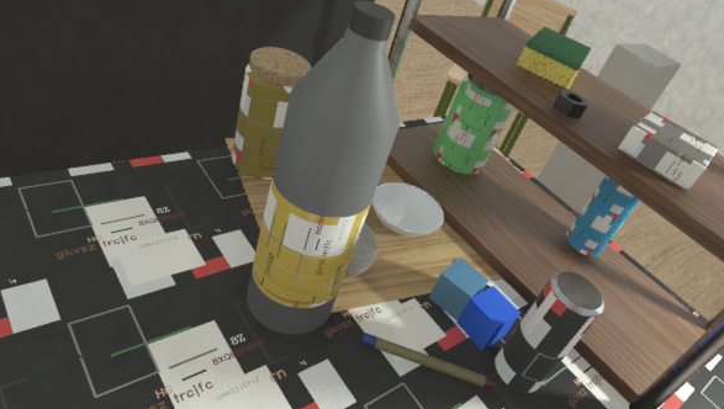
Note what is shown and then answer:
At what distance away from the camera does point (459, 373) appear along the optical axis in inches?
20.43

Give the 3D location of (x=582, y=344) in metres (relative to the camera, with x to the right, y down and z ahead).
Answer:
(0.253, 0.161, 0.586)

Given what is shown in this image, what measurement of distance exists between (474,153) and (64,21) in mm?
654

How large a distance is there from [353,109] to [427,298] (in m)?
0.302

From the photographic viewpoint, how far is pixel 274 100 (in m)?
0.600

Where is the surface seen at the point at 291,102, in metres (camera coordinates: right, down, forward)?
(-0.052, -0.075, 0.386)

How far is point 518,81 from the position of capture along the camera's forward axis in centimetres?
60.6

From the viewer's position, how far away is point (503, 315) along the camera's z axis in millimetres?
549

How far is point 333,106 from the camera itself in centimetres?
36.7

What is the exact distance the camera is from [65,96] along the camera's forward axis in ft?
2.931

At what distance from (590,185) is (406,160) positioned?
1.537 m

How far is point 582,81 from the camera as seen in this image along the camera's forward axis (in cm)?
67.5

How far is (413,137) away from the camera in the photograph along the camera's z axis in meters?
0.837

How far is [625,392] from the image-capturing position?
0.557 m

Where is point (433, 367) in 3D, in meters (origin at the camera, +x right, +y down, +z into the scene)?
(0.072, 0.163, 0.520)

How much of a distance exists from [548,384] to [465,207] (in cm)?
26.4
